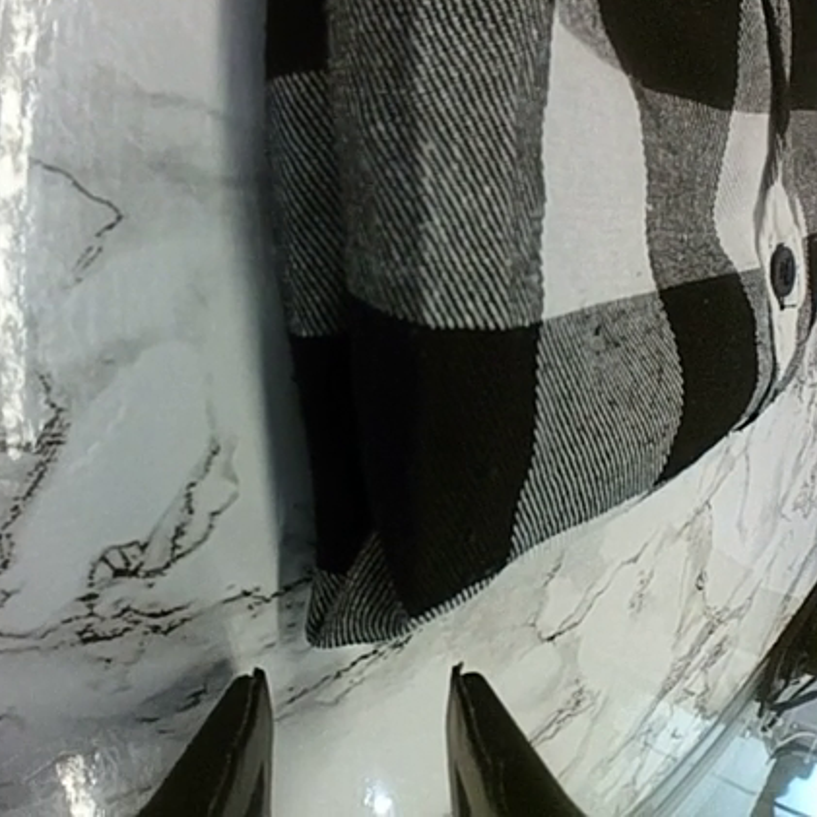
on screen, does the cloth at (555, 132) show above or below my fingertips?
above
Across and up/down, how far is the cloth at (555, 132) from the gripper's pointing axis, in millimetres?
24 right, 82 up
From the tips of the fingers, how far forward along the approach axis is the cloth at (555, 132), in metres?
0.019
